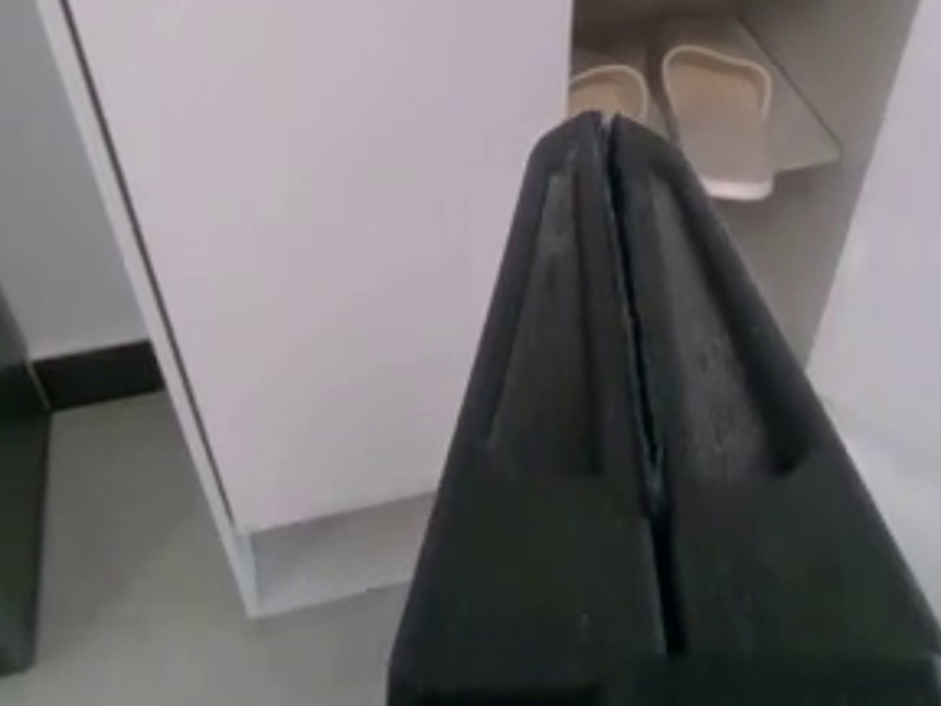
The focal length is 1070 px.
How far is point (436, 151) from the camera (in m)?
0.595
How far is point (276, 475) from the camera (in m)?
0.750
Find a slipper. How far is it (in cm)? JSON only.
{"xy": [713, 83], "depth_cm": 80.5}
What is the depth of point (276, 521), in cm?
78.3
